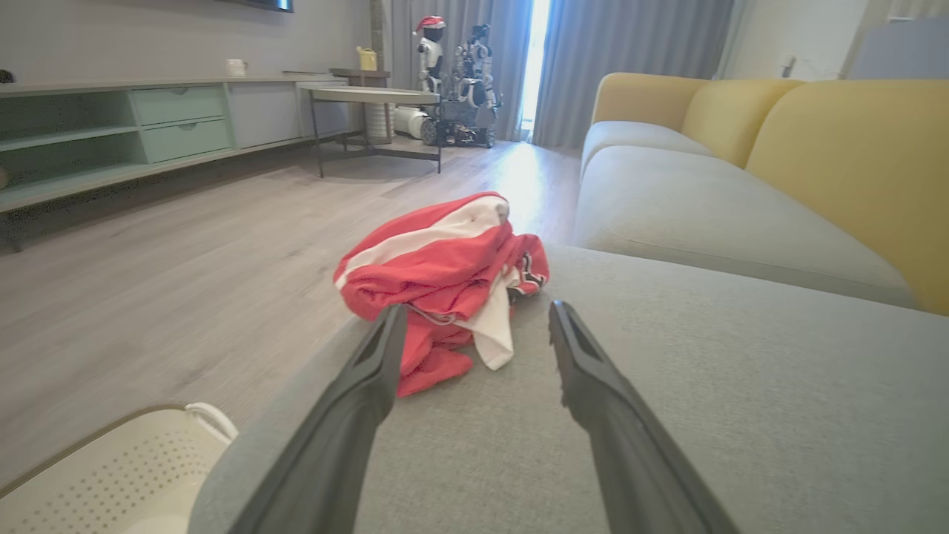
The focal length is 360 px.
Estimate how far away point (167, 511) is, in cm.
52.4
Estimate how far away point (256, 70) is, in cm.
224.6
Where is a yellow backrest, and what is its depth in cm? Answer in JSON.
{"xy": [851, 145], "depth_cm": 86.3}
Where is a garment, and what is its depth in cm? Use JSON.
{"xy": [442, 262], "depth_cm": 28.6}
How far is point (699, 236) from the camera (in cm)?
65.9
